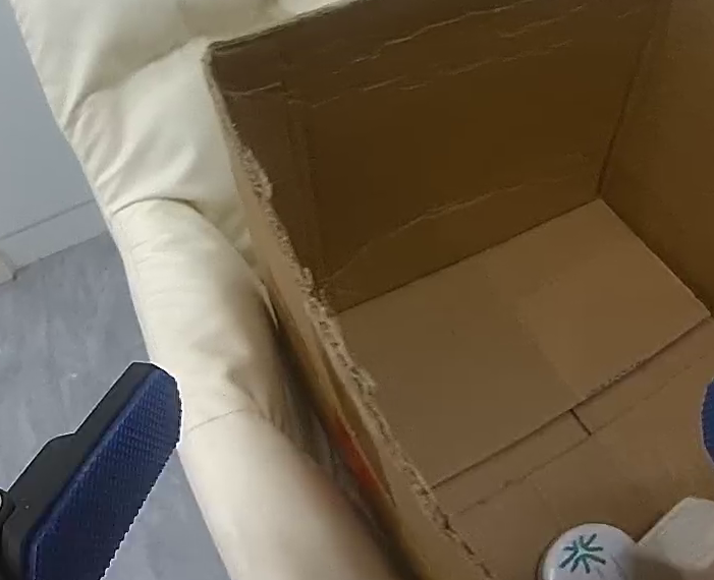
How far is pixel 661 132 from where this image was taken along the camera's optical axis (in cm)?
36.2

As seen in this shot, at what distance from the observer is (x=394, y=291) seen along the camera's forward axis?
1.367ft

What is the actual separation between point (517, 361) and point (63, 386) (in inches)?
29.96

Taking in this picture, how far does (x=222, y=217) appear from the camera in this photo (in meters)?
0.359

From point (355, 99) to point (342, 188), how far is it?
2.32 inches

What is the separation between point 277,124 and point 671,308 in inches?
11.45

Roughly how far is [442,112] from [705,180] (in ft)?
0.581

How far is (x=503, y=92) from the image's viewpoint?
1.080ft

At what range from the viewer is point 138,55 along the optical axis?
1.100 ft

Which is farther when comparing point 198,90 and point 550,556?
point 198,90

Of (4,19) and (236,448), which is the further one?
(4,19)

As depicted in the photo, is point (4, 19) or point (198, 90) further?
point (4, 19)

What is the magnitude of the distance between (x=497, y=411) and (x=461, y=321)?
67mm

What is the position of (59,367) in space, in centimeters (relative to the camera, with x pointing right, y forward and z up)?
(-47.1, 90.9, -13.6)

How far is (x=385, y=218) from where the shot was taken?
1.217ft

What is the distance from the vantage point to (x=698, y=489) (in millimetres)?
318

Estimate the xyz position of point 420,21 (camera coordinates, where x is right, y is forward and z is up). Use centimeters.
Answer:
(2.7, 26.8, 12.3)

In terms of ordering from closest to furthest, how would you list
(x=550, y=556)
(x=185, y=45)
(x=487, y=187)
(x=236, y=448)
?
(x=236, y=448), (x=550, y=556), (x=185, y=45), (x=487, y=187)

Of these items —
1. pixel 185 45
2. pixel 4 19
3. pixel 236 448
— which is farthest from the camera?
pixel 4 19

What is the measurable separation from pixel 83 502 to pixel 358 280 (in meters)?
0.323

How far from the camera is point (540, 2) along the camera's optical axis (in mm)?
286

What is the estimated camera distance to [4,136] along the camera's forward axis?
81.5cm

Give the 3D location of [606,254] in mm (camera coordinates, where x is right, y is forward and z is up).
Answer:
(177, 422, 22)
